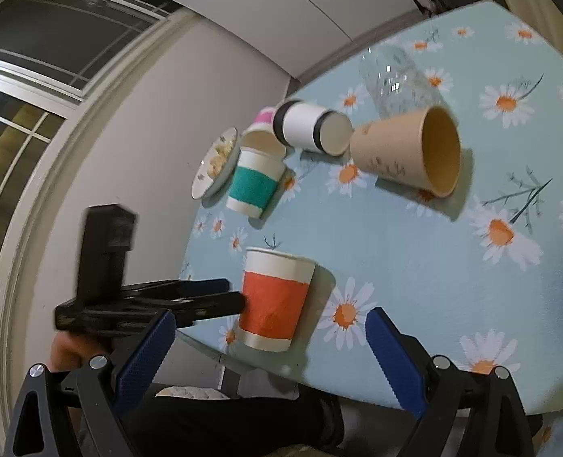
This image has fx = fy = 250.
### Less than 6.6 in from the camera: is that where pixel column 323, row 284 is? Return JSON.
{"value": false}

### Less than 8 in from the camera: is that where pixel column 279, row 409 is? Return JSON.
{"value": false}

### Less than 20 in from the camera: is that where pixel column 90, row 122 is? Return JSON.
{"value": false}

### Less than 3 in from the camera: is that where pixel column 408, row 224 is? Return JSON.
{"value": false}

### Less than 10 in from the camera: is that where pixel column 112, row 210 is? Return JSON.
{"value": true}

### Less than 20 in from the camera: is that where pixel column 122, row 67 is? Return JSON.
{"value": false}

